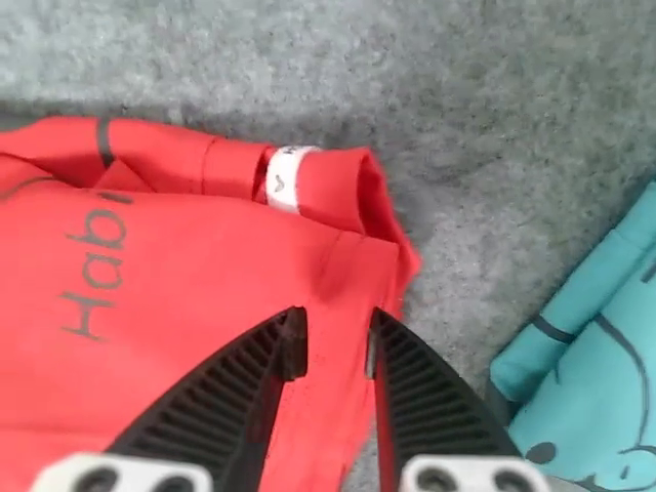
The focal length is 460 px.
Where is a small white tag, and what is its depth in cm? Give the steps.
Pixel: (282, 176)
Opposite edges: (276, 207), (298, 146)
Apparent size = sqrt((298 - 276)**2 + (207 - 146)**2) = 65 px
Physical size ~ 2.1 cm
Distance = focal length * physical size / apparent size = 460 * 2.1 / 65 = 14.9 cm
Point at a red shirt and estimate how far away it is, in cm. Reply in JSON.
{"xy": [174, 286], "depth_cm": 15.6}
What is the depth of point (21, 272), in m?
0.156
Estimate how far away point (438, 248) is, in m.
0.171
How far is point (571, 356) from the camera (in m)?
0.163
